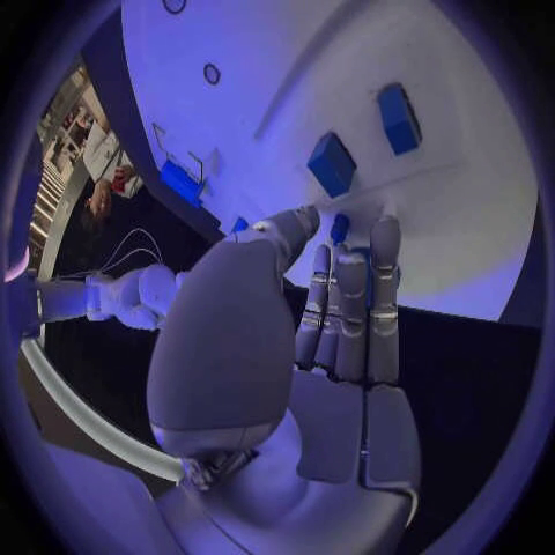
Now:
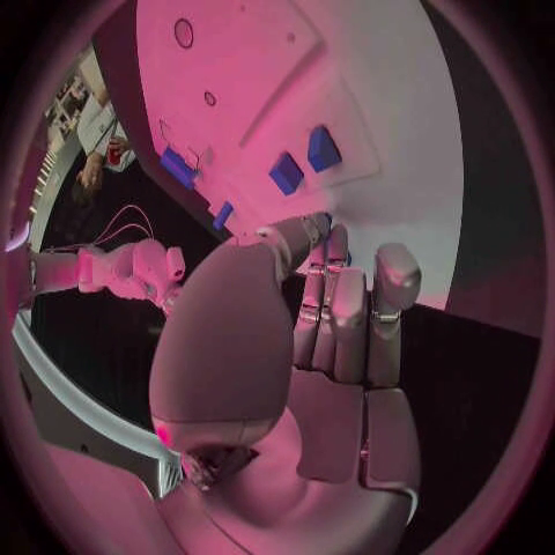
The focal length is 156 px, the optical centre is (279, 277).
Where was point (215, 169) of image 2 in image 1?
[224, 178]
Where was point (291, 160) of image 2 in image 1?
[340, 144]
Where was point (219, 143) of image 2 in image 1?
[227, 140]
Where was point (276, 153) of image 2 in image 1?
[316, 138]
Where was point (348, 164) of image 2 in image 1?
[427, 148]
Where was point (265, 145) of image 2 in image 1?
[296, 127]
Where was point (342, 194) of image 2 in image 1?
[409, 193]
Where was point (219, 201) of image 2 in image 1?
[231, 218]
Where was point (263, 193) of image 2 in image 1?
[289, 201]
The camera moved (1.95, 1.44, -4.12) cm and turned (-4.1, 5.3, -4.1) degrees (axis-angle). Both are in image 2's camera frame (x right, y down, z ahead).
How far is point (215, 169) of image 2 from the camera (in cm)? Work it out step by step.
Match in image 1: (224, 178)
Lens distortion: too large to triangulate
Depth by eye ≈ 18.0 cm
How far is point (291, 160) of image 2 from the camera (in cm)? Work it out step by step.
Match in image 1: (340, 144)
Lens distortion: too large to triangulate
Depth by eye ≈ 10.4 cm
